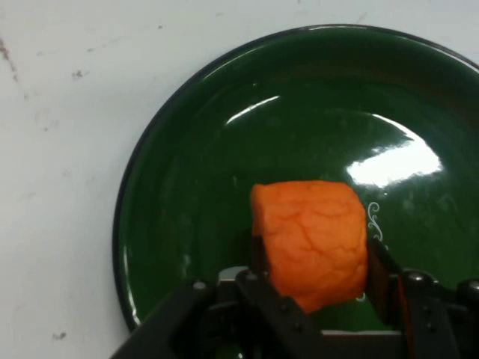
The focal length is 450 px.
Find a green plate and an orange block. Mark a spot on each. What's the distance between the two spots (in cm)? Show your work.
Green plate: at (194, 187), depth ≈ 25.9 cm
Orange block: at (310, 241), depth ≈ 17.8 cm
Gap in the image plane ≈ 5.7 cm
Depth gap = 25.9 - 17.8 = 8.1 cm
Total distance = sqrt(gap in the image plane^2 + depth gap^2) = sqrt(5.7^2 + 8.1^2) = 9.9 cm
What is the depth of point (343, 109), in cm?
26.8
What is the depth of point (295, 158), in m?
0.263
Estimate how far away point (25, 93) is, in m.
0.299
